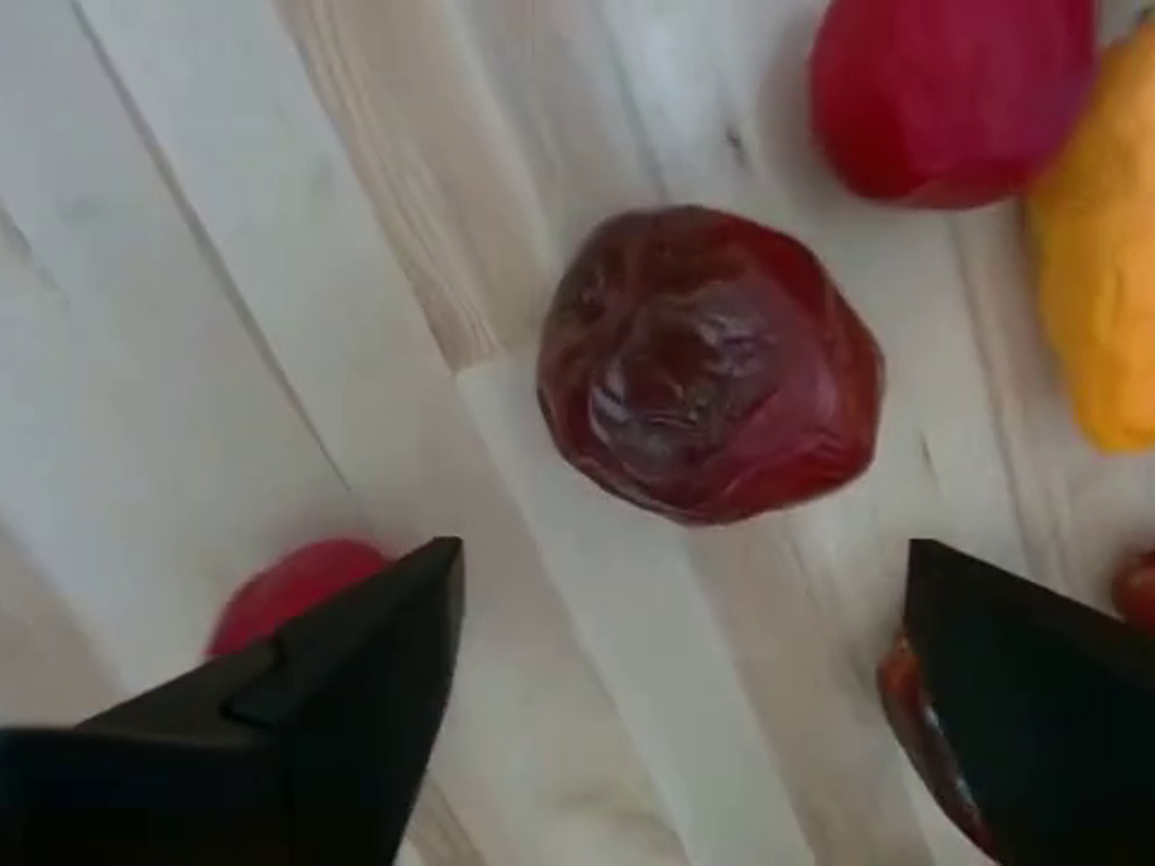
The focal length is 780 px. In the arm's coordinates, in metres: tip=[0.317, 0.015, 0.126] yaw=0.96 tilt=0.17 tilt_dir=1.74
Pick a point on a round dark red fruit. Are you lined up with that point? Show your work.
Round dark red fruit: pixel (711, 364)
Going straight down, the gripper lands at: (622, 441)
Offset right in the picture ≈ 0.019 m
Offset up in the picture ≈ 0.018 m
Picture right, in the arm's axes = (cos(yaw), sin(yaw)) = (cos(0.96), sin(0.96)) = (0.574, 0.819)
Picture up, in the arm's axes = (-sin(yaw), cos(yaw)) = (-0.819, 0.574)
Move = offset right * picture right + offset up * picture up = 0.019 * (0.574, 0.819) + 0.018 * (-0.819, 0.574) = (-0.004, 0.026) m
Target = tip + move = (0.317, 0.015) + (-0.004, 0.026) = (0.313, 0.041) m
Length of the move = sqrt((-0.004)^2 + 0.026^2) = 0.026 m
Lined up (within 0.02 m)? 0.026 >= 0.02, so no
